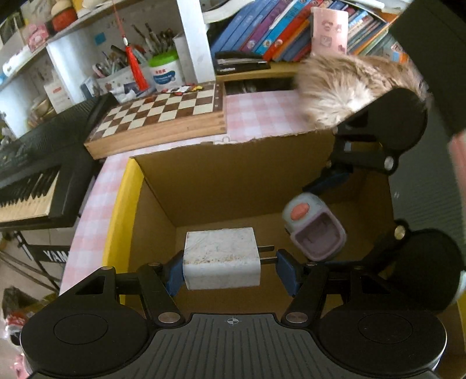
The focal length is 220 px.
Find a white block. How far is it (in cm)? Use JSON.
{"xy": [222, 258], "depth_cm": 12.7}
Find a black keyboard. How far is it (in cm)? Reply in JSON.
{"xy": [57, 165], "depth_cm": 35.3}
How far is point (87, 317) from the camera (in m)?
0.051
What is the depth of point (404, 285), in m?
0.075
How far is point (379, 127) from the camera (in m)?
0.104
